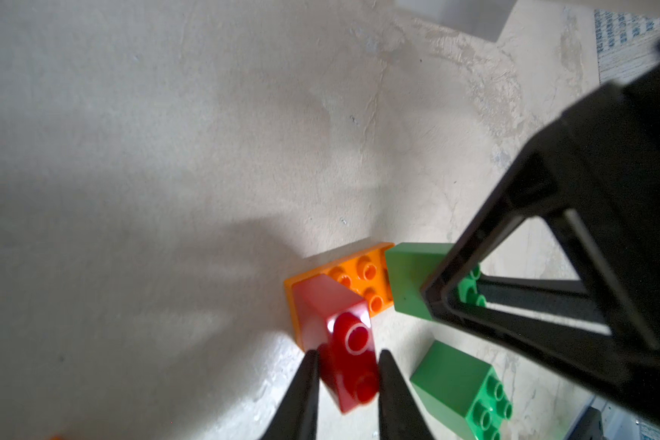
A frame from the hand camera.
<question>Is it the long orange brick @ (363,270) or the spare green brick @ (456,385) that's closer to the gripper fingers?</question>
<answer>Closer one's the long orange brick.</answer>
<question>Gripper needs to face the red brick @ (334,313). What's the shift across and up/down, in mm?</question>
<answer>You'd go 6 mm to the left and 25 mm up.</answer>
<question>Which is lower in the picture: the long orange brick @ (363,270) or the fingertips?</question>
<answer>The fingertips are lower in the picture.</answer>
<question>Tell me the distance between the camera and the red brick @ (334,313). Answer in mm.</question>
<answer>Depth: 83 mm.</answer>
